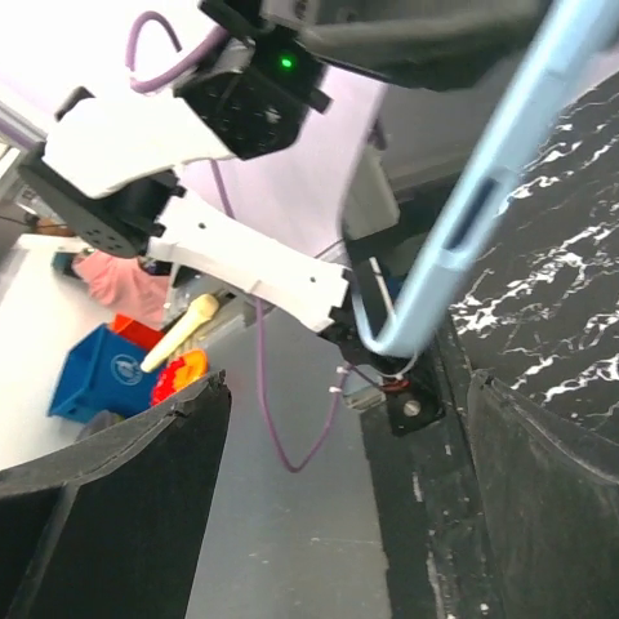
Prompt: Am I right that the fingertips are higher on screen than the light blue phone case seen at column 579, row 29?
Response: no

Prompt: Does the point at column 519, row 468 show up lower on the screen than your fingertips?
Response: yes

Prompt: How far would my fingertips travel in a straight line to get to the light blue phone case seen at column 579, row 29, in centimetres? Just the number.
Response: 10.2

